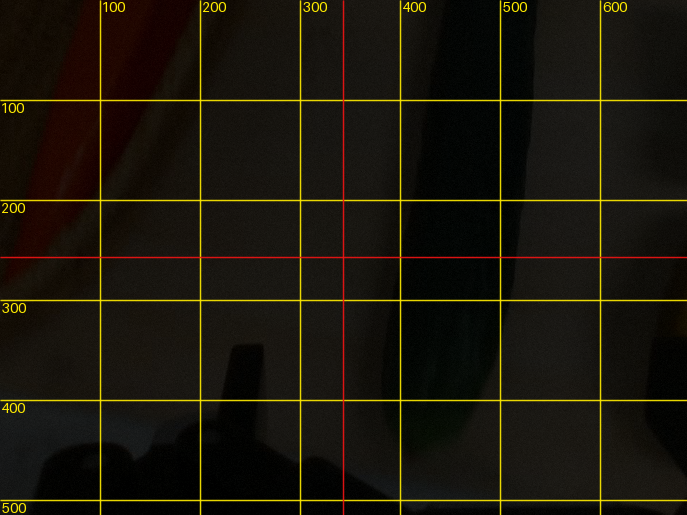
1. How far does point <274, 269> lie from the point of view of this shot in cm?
33.3
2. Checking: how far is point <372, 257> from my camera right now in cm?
33.2
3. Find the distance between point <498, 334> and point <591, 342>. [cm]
4.5
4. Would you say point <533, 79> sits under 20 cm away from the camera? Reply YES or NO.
NO
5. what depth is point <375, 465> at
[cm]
30.9
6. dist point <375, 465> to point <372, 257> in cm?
7.8
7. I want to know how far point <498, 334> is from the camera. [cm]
29.2
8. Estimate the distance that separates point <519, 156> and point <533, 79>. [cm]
3.6
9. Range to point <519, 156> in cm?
31.1
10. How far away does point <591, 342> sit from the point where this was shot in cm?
31.7
